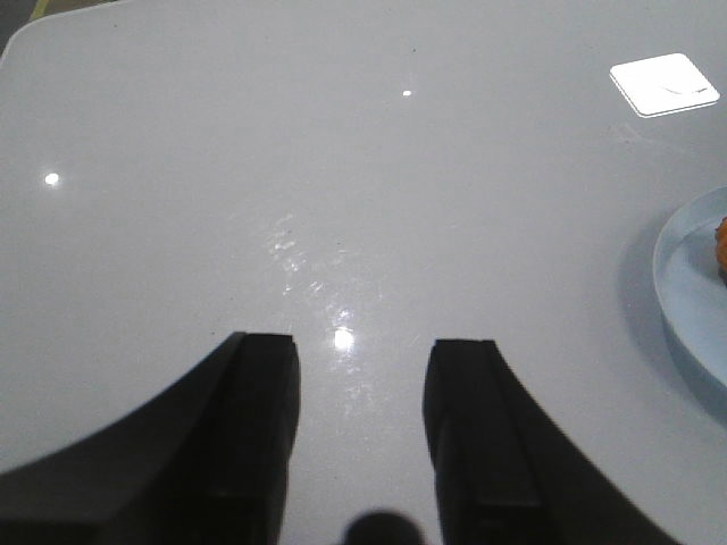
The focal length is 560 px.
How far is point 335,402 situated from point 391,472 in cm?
5.4

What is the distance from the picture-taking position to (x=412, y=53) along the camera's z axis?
56.4 centimetres

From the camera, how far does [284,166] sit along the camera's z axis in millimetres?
485

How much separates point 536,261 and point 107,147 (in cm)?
40.9

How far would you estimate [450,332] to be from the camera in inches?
14.30

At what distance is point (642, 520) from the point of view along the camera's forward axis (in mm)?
67

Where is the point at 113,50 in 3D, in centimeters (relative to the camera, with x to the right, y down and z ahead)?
(-29.1, -22.8, 65.1)

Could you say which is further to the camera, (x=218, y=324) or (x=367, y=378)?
(x=218, y=324)

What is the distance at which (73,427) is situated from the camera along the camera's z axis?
0.36m

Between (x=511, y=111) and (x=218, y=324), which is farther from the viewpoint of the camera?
(x=511, y=111)

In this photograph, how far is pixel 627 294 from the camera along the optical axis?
363 mm

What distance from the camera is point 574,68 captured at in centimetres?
51.4

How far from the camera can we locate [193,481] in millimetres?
76

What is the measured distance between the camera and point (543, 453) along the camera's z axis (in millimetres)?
81

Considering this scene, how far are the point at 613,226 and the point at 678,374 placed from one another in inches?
4.48

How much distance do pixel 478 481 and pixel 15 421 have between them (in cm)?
38.5

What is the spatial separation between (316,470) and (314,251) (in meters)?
0.16

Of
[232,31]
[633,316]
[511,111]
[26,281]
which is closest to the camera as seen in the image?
[633,316]

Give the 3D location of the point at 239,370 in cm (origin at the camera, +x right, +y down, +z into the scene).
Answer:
(-2.3, 2.3, 10.2)

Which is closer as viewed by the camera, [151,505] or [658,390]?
[151,505]

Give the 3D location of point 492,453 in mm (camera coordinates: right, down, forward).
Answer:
(19, 30, 82)

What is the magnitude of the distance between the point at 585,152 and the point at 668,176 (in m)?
0.06

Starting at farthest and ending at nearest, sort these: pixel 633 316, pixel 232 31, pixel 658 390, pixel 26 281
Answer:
pixel 232 31
pixel 26 281
pixel 633 316
pixel 658 390
